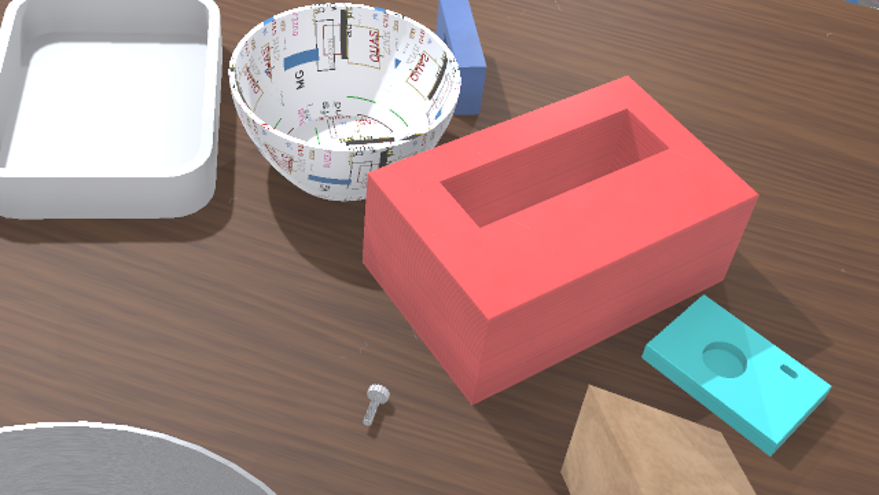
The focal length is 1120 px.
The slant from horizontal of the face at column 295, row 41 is 74°.
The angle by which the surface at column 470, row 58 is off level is 0°.
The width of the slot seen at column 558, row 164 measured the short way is 1.6 inches.
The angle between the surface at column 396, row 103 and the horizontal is 59°.
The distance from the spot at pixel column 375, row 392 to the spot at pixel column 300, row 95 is 9.5 inches.
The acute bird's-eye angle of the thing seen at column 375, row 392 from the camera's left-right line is 74°.
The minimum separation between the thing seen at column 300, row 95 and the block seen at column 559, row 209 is 0.6 inches.
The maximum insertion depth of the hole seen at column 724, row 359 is 0.3 inches.
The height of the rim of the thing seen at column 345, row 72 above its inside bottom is 2.8 inches.
